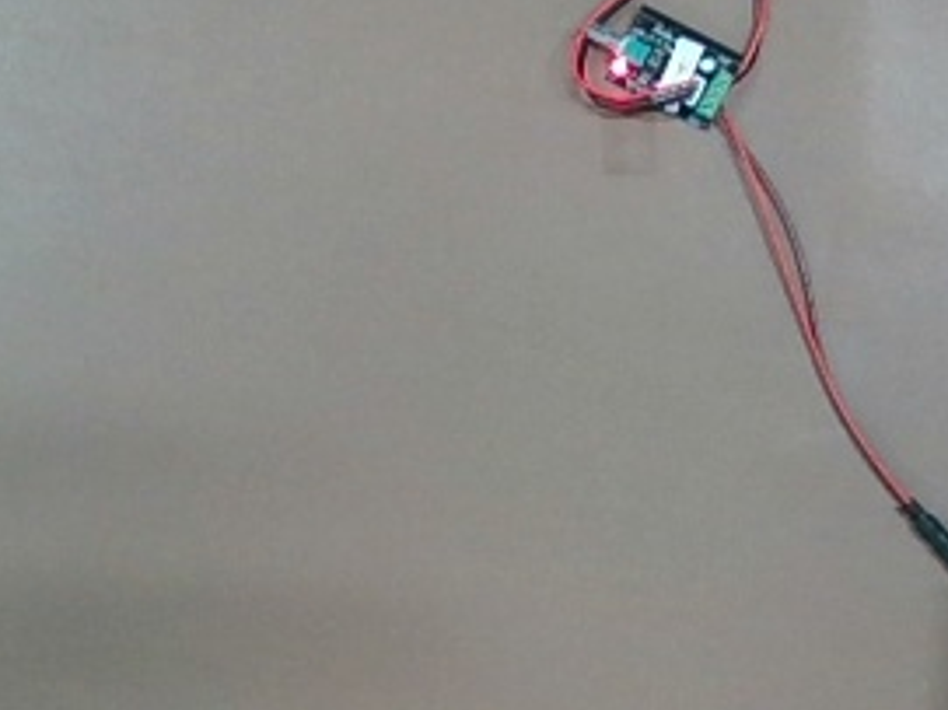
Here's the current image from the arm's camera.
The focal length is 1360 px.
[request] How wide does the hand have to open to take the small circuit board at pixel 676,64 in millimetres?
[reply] 49 millimetres
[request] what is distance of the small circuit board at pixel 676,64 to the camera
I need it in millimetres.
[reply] 573 millimetres
